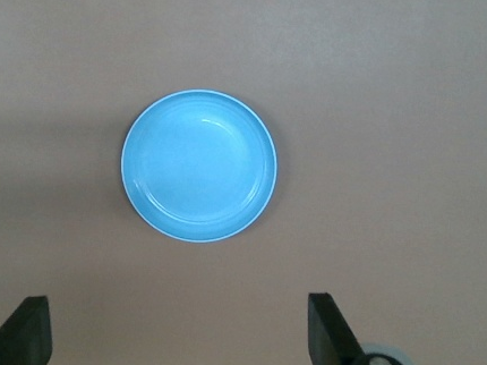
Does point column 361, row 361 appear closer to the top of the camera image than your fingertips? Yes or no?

No

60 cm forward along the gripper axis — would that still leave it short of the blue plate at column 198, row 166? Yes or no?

No

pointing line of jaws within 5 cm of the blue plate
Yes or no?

Yes

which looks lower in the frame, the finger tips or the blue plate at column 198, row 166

The finger tips

